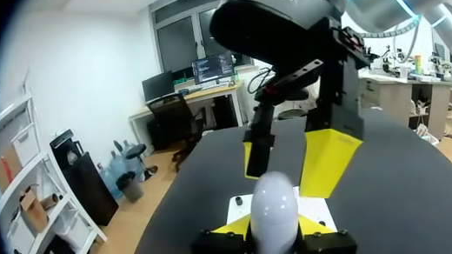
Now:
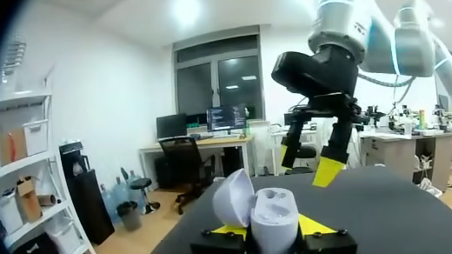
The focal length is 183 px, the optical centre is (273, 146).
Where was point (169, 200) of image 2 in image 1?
[165, 161]
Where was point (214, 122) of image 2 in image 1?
[201, 74]
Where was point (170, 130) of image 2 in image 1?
[158, 90]
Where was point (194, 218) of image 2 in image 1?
[183, 182]
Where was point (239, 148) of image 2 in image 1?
[229, 96]
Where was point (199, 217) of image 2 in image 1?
[188, 180]
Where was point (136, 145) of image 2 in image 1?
[125, 114]
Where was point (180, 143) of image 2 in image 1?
[168, 101]
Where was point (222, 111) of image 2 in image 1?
[208, 62]
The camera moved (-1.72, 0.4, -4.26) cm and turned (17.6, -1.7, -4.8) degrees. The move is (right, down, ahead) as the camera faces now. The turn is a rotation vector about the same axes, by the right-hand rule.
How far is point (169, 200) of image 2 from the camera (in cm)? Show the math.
In image 1: (165, 161)
Lens distortion: too large to triangulate
Estimated depth ≈ 214.3 cm
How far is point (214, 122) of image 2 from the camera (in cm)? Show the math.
In image 1: (201, 74)
Lens distortion: too large to triangulate
Estimated depth ≈ 250.0 cm
